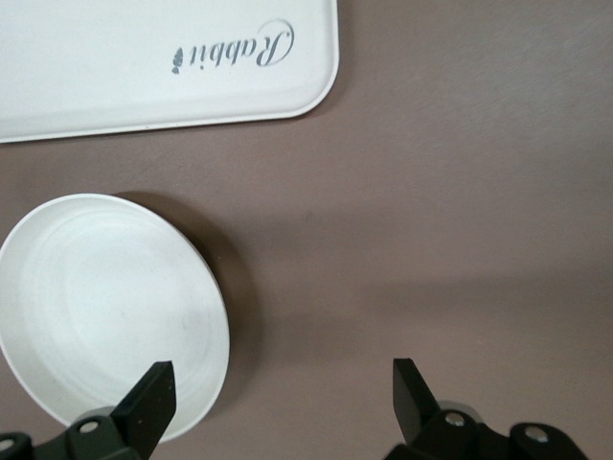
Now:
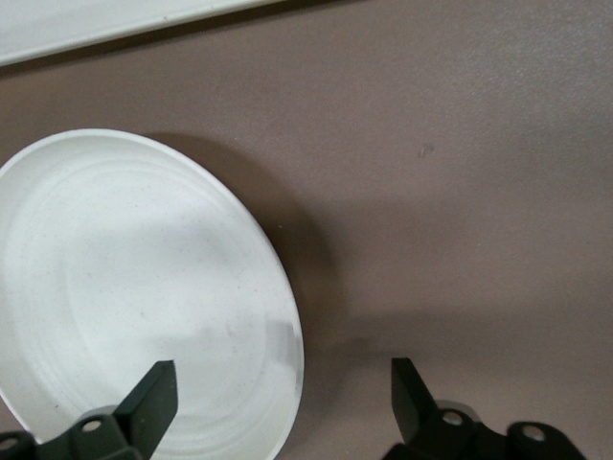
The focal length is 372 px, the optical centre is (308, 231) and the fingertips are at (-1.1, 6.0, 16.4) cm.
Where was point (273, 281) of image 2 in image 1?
[213, 292]
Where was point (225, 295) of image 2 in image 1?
[181, 301]
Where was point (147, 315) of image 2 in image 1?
[126, 315]
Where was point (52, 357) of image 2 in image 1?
[52, 345]
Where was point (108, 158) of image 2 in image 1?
[94, 210]
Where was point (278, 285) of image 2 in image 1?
[216, 295]
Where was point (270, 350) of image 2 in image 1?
[211, 339]
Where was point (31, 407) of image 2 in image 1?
[35, 381]
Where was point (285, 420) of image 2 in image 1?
[218, 383]
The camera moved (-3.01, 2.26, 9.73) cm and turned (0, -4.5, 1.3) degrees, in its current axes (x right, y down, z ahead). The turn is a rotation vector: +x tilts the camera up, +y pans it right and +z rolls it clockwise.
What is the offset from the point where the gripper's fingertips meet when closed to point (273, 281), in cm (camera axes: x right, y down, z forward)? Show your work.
Same point in image 1: (213, 292)
Lens distortion: small
Corrected for the turn = (213, 292) rotated by (0, 4.5, -1.3) degrees = (245, 293)
Disparity in x = 245 − 273 = -28 px
Pixels from centre = 245 − 308 = -63 px
Depth = (focal length × move right − pixels from centre × move ahead) ÷ disparity = (372 × (-3.01) − (-63) × 9.73) ÷ (-28) = (-1119.72 − (-612.99)) ÷ (-28) = -506.73 ÷ (-28) = 18.1 cm
Right of the camera = (x − centre x) × depth ÷ focal length = (273 − 308) × 18.1 ÷ 372 = -1.7 cm
Down from the camera = (y − centre y) × depth ÷ focal length = (281 − 231) × 18.1 ÷ 372 = 2.4 cm
From the fingertips = (right, down, depth) − fingertips = (-1.7, 2.4, 18.1) − (-1.1, 6.0, 16.4) = (-0.6, -3.6, 1.7) cm
Would closing now pinch that exact spot? no
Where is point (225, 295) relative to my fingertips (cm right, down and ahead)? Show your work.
Same point in image 1: (181, 301)
Lens distortion: small
Corrected for the turn = (181, 301) rotated by (0, 4.5, -1.3) degrees = (214, 302)
Disparity in x = 214 − 225 = -11 px
Pixels from centre = 214 − 308 = -94 px
Depth = (focal length × move right − pixels from centre × move ahead) ÷ disparity = (372 × (-3.01) − (-94) × 9.73) ÷ (-11) = (-1119.72 − (-914.62)) ÷ (-11) = -205.1 ÷ (-11) = 18.6 cm
Right of the camera = (x − centre x) × depth ÷ focal length = (225 − 308) × 18.6 ÷ 372 = -4.2 cm
Down from the camera = (y − centre y) × depth ÷ focal length = (295 − 231) × 18.6 ÷ 372 = 3.2 cm
From the fingertips = (right, down, depth) − fingertips = (-4.2, 3.2, 18.6) − (-1.1, 6.0, 16.4) = (-3.1, -2.8, 2.2) cm
Would closing now pinch that exact spot? no
